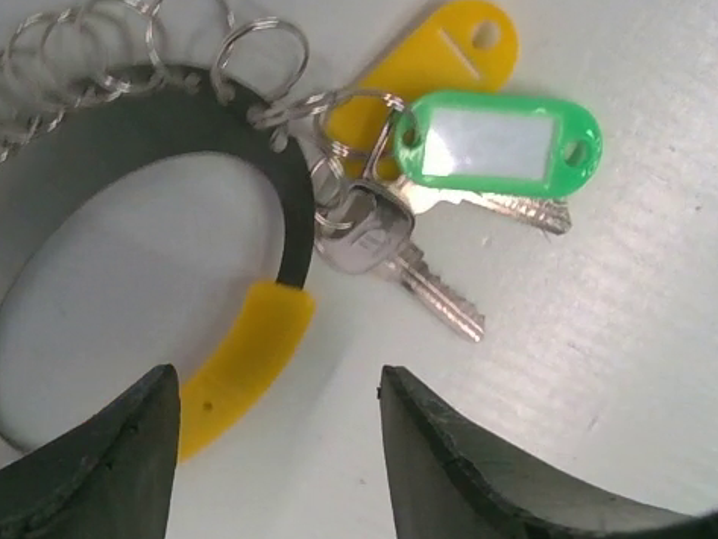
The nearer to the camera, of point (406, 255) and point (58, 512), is point (58, 512).
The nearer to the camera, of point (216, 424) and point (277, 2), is point (277, 2).
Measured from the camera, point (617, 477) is 184 millimetres away.
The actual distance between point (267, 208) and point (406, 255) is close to 36 millimetres.
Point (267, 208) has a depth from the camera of 162 millimetres.
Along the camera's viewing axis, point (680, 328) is 173 millimetres out.
